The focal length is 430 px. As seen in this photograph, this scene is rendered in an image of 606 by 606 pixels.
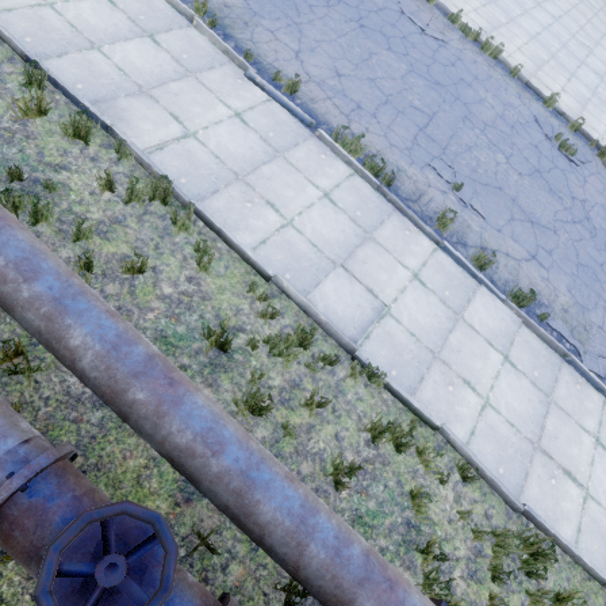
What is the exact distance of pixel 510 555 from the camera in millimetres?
5237

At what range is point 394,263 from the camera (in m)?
6.99

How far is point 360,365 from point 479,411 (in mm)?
2160

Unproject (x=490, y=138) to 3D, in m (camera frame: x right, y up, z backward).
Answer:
(4.63, 4.04, -10.36)

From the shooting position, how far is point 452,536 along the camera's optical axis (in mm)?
5091

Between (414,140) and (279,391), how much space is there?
21.2 feet

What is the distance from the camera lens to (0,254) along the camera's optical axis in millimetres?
3556

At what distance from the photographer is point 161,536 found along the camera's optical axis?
7.95ft

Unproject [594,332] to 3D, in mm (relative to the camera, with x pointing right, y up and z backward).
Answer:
(5758, -574, -8141)

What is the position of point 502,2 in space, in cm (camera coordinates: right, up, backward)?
(763, 1144, -1604)

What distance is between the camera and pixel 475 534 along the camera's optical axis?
5.16 m

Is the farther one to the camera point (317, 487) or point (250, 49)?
point (250, 49)

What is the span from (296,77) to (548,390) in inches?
277

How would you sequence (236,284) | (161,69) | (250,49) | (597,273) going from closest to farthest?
(236,284) → (161,69) → (250,49) → (597,273)

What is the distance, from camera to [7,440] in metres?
3.00

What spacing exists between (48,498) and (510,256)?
8200mm

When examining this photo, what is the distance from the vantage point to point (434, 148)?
9.18 meters

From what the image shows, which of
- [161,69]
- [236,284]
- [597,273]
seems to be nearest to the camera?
[236,284]

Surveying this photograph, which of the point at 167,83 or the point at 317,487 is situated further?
the point at 167,83

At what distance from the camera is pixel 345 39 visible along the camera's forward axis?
997 centimetres

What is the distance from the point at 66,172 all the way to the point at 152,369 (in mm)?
3484

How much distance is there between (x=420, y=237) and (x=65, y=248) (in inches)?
212

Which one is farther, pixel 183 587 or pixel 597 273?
pixel 597 273
